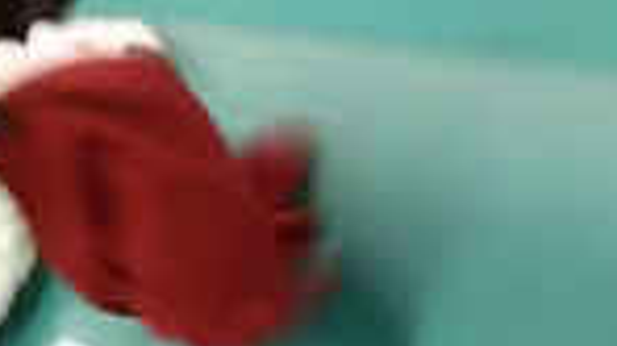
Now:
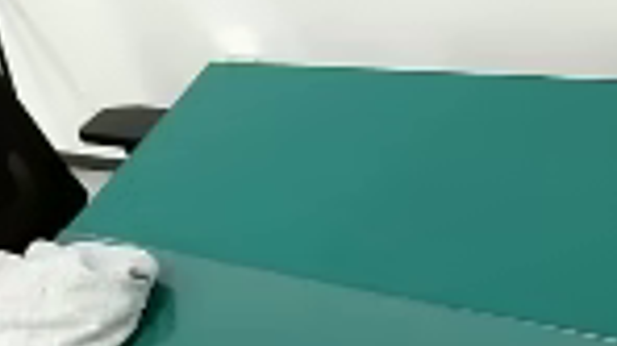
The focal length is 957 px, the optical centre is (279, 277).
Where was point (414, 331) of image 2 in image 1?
[437, 85]
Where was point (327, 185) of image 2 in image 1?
out of view
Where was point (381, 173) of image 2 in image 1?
out of view
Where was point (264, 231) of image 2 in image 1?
out of view
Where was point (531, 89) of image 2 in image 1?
out of view
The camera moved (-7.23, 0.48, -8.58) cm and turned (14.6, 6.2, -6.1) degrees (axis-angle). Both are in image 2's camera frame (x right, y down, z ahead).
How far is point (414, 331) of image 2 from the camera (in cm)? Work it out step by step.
In image 1: (437, 85)
Lens distortion: small
Corrected for the turn = (437, 85) rotated by (-14.6, -6.2, 6.1) degrees = (336, 344)
Shift in x = 336 − 414 = -78 px
Pixels from centre = 336 − 279 = 57 px
Depth = (focal length × move right − pixels from centre × move ahead) ÷ shift = (957 × (-7.23) − 57 × (-8.58)) ÷ (-78) = (-6919.11 − (-489.06)) ÷ (-78) = -6430.05 ÷ (-78) = 82.4 cm
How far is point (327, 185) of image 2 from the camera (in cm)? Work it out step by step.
In image 1: out of view, so can't triangulate
Estimated depth ≈ 101.7 cm
